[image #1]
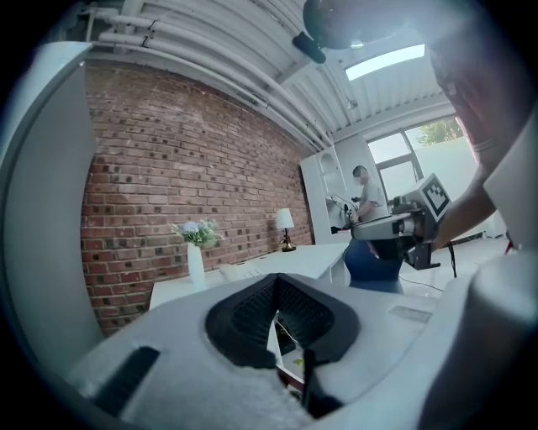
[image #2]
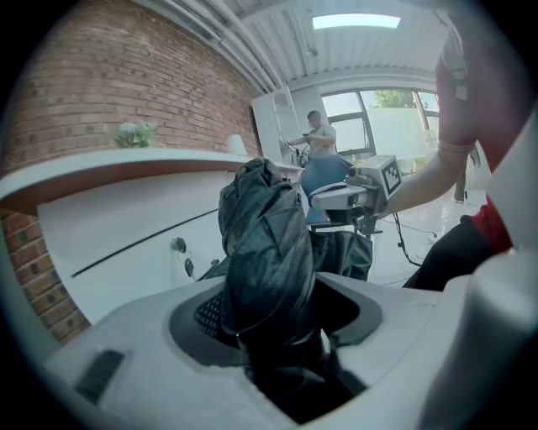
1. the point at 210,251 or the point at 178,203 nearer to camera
The point at 178,203.
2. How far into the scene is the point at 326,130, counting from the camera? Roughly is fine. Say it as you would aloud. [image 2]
One hundred fifty-eight centimetres.
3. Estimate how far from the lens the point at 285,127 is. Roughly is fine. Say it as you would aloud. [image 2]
One hundred forty-five centimetres.
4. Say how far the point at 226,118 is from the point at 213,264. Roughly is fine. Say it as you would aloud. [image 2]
One hundred forty centimetres.
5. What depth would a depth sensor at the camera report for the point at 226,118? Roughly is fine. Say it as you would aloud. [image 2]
One hundred seven centimetres.
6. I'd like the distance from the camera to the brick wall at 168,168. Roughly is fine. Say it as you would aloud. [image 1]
Sixty-five centimetres.
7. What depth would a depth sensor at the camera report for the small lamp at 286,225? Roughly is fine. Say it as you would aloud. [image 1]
One hundred eight centimetres.
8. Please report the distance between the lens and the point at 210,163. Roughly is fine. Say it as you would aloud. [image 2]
Eighteen centimetres.
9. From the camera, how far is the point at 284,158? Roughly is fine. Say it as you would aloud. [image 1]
One hundred sixty-seven centimetres.
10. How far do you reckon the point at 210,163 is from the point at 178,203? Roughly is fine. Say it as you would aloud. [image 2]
Eight centimetres.
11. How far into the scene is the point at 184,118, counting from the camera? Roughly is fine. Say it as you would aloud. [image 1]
Seventy-four centimetres.
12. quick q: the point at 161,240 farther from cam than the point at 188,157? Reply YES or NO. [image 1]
NO.
